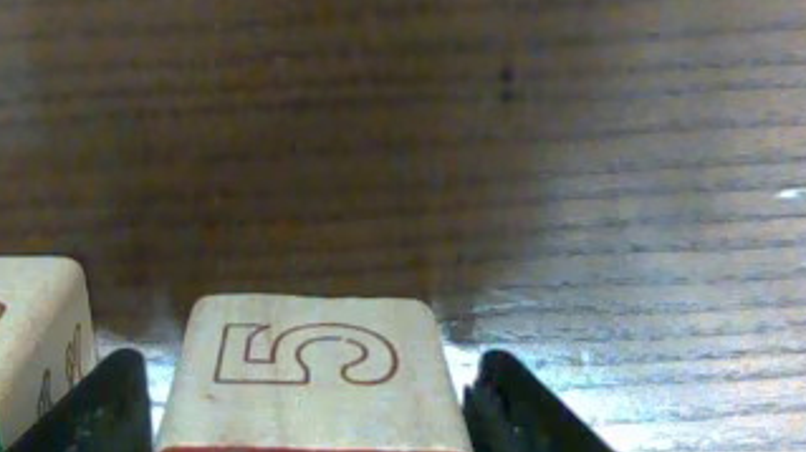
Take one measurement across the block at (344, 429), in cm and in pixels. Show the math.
Physical size ~ 2.7 cm
Endpoints: (162, 429), (463, 429)
Apparent size = 463 - 162 = 301 px
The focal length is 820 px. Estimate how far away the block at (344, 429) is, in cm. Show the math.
Distance from the camera = focal length * physical size / apparent size = 820 * 2.7 / 301 = 7.4 cm
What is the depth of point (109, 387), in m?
0.083
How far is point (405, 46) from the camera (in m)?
0.095
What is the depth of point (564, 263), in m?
0.102
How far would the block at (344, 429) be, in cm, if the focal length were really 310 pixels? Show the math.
Distance from the camera = focal length * physical size / apparent size = 310 * 2.7 / 301 = 2.8 cm
